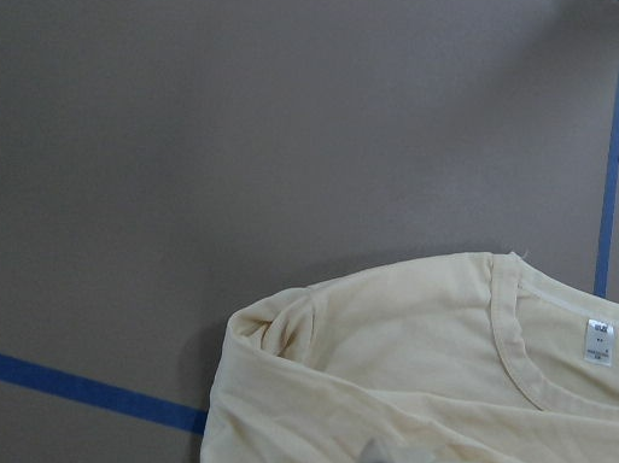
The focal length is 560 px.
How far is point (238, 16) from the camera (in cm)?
32.8
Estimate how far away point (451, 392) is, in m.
0.313
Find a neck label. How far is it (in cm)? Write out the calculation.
Pixel: (600, 335)
Endpoints: (598, 363), (600, 322)
Size in the image = sqrt((600 - 598)**2 + (363 - 322)**2) = 41 px
True size ~ 2.6 cm
Depth = focal length * true size / size in the image = 560 * 2.6 / 41 = 35.5 cm
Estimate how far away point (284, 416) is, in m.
0.277
